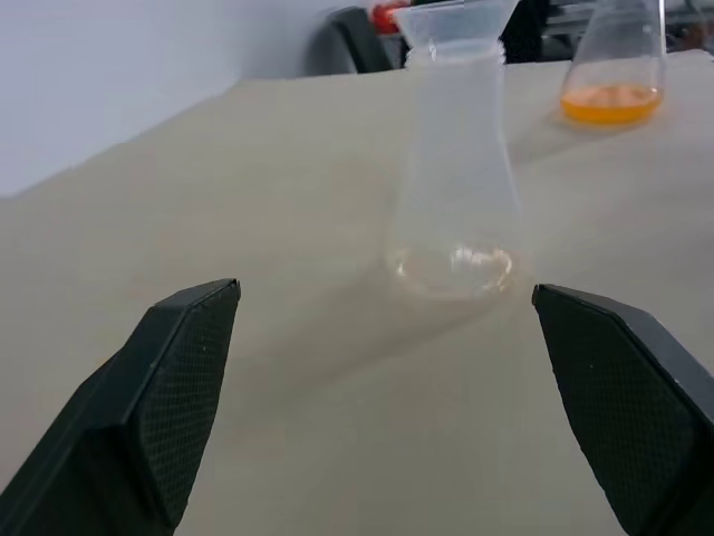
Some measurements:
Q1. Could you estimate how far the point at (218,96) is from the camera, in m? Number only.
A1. 0.832

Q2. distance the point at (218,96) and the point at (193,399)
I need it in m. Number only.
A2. 0.872

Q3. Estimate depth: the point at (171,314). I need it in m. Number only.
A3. 0.073

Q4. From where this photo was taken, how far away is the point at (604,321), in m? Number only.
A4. 0.075

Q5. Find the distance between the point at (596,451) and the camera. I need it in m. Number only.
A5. 0.076

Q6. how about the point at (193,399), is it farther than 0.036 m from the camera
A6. yes

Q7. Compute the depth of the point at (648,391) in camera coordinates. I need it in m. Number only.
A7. 0.064

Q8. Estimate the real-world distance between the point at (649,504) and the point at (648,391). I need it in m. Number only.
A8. 0.016

